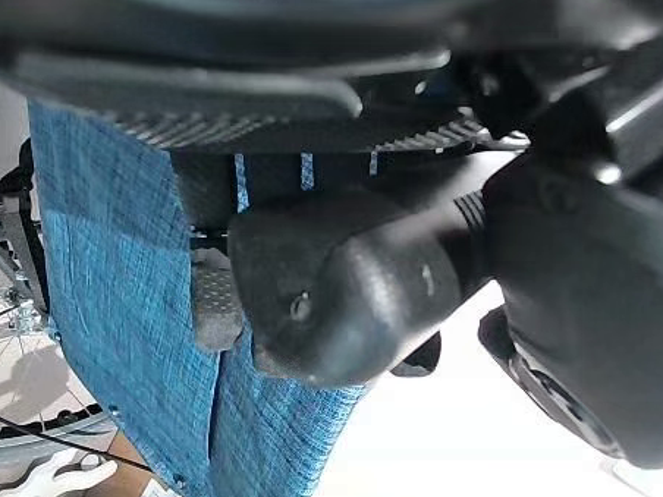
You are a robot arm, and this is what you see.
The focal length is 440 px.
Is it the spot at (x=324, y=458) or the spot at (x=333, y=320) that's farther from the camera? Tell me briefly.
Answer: The spot at (x=324, y=458) is farther.
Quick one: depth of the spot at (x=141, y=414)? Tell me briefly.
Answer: 43.7 centimeters or so.
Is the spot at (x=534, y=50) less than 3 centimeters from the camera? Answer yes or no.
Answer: no
